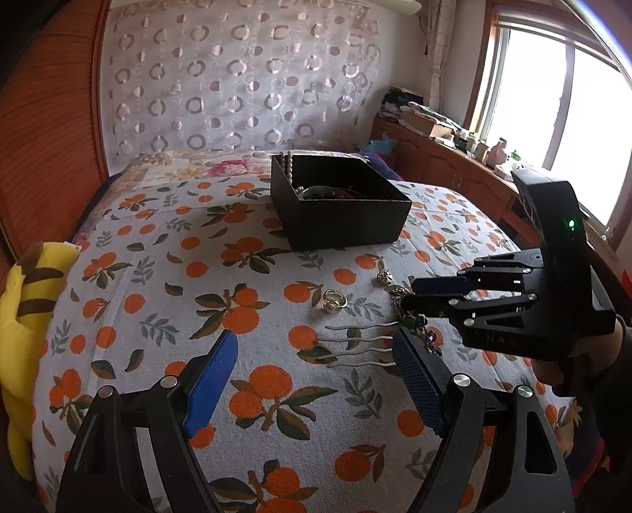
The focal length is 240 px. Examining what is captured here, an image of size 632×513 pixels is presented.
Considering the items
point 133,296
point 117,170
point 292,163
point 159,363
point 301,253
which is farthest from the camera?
point 117,170

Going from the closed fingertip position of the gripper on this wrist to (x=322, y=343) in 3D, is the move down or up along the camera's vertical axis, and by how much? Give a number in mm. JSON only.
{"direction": "down", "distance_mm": 19}

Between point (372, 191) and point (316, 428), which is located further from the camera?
point (372, 191)

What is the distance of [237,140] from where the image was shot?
1766mm

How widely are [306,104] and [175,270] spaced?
2.063m

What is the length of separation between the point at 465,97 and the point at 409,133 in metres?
0.670

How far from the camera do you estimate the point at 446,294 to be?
16.7 cm

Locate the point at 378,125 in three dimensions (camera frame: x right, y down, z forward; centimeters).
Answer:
(58.4, -133.9, 193.9)

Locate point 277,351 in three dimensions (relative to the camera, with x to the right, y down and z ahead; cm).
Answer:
(-2.6, 5.7, 16.0)

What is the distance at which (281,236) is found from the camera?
254 mm

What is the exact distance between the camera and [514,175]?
0.430 ft

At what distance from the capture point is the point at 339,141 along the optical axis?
6.621ft

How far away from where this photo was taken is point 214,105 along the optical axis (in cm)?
148.0

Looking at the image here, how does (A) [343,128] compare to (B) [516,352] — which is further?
(A) [343,128]

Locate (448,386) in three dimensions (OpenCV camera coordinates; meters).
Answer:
(0.046, 0.041, 0.069)

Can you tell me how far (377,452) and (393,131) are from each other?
2.200 m

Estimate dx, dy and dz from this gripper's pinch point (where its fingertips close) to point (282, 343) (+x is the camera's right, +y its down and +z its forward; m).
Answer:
(-0.023, 0.018, 0.034)

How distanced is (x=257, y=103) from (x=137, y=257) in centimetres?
194.8

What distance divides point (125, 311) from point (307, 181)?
0.867 feet

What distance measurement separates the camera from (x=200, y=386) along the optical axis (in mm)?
72

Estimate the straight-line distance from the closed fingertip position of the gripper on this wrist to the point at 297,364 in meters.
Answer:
0.041

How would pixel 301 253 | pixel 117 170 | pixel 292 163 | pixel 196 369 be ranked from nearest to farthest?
1. pixel 196 369
2. pixel 301 253
3. pixel 292 163
4. pixel 117 170

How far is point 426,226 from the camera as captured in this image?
32.4 cm

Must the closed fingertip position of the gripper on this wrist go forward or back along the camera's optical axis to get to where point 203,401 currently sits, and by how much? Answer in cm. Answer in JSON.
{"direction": "back", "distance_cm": 6.0}

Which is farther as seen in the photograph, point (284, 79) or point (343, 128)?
point (343, 128)

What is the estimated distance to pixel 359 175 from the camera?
32.3 centimetres

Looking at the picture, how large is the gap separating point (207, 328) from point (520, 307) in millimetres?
221
